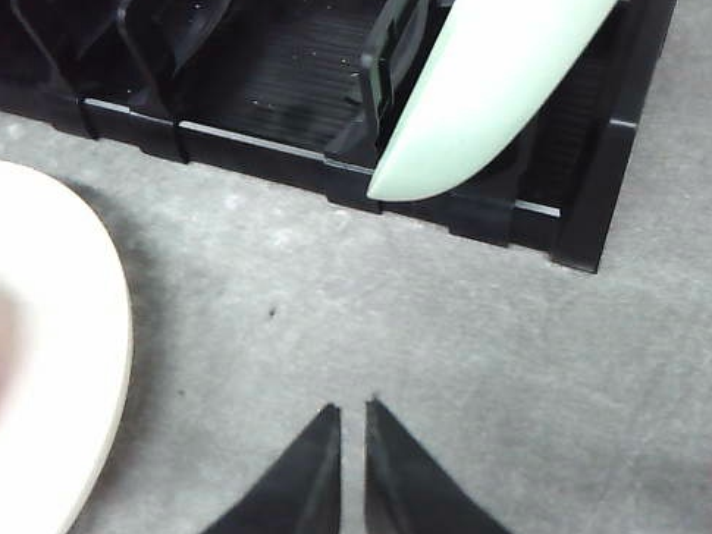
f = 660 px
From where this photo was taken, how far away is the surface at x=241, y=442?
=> I'd estimate 22.9 centimeters.
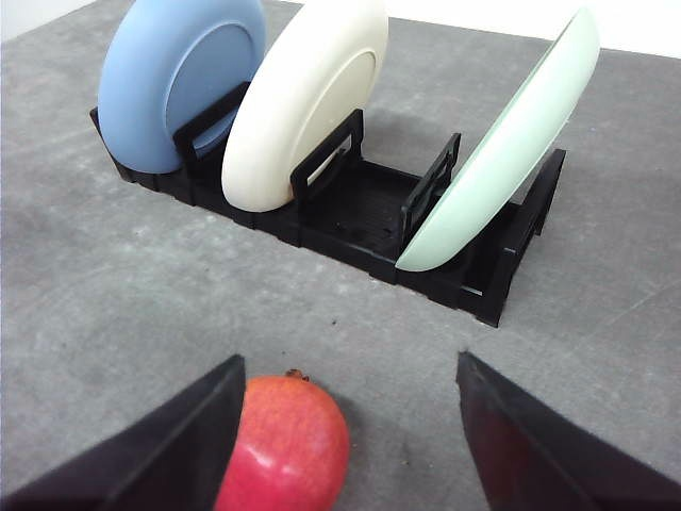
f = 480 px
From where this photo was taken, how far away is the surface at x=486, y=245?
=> I'd estimate 36.7 centimeters.
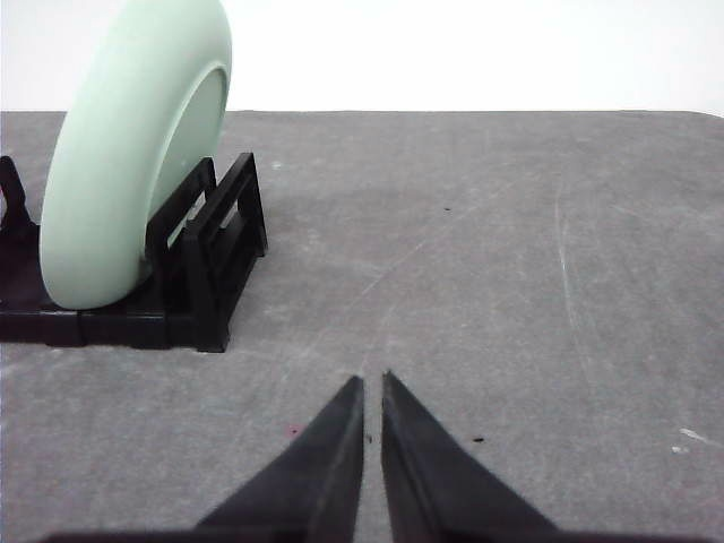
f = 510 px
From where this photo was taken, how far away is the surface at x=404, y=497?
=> I'd estimate 8.8 centimeters.
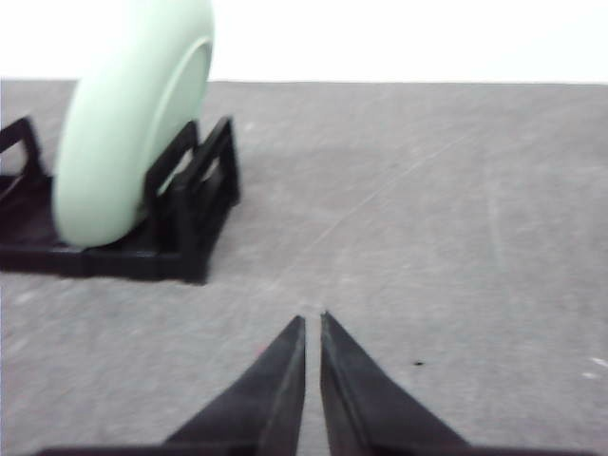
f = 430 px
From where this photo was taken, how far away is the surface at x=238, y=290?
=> I'd estimate 29.6 centimeters.
